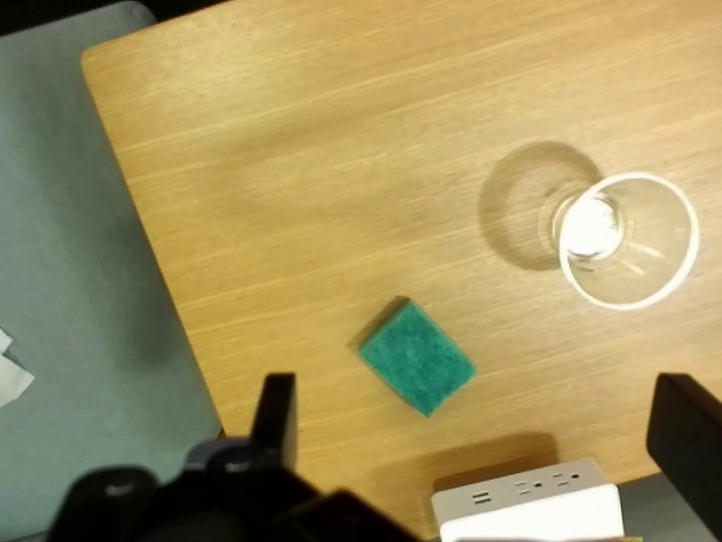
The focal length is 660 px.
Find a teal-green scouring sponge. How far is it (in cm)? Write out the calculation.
Location: (417, 358)
Edges: (375, 318), (452, 394)
Span in the image = √((452 − 375)² + (394 − 318)²) = 108 px
Real span ≈ 9.1 cm
Depth = focal length × real span ÷ span in the image = 660 × 9.1 ÷ 108 = 55.6 cm
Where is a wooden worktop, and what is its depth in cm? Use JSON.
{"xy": [325, 99], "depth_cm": 48.9}
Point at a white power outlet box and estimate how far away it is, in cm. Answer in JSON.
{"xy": [531, 504], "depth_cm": 51.9}
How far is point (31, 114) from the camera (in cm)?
72.2
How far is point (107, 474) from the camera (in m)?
0.107
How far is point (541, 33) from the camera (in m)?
0.480
